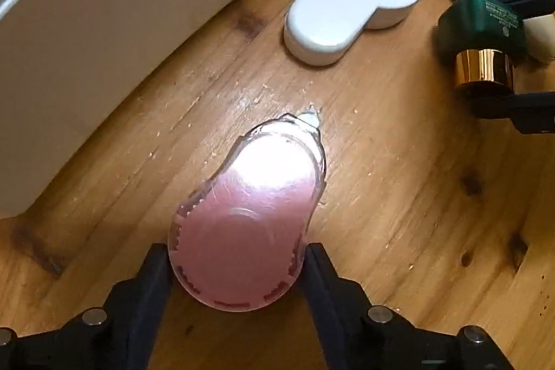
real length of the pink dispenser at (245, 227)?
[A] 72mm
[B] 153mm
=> A
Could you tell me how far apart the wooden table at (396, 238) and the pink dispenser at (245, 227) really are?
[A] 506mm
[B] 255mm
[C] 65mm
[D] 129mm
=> C
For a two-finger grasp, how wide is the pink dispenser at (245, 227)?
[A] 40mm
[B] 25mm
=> A
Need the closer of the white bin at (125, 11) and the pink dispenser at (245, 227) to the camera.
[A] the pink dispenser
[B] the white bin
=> B
